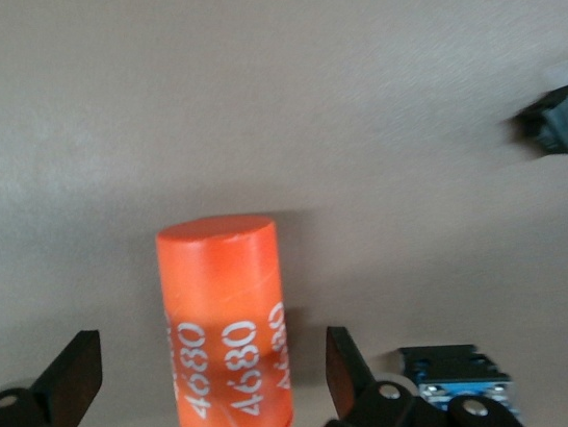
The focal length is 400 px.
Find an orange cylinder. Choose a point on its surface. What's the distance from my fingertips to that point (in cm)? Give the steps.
Where the fingertips would meet: pixel (215, 339), depth ≈ 16.4 cm
Orange cylinder: pixel (217, 260), depth ≈ 13.9 cm
Ahead = object depth − fingertip depth = 13.9 − 16.4 = -2.5 cm
Right of the fingertips ≈ 0.3 cm
Down from the fingertips ≈ -3.7 cm
Straight-line distance = √(ahead² + right² + down²) = √((-2.5)² + 0.3² + (-3.7)²) = 4.5 cm
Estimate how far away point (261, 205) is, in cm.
17.5
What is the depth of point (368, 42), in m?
0.166
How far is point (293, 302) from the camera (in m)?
0.177
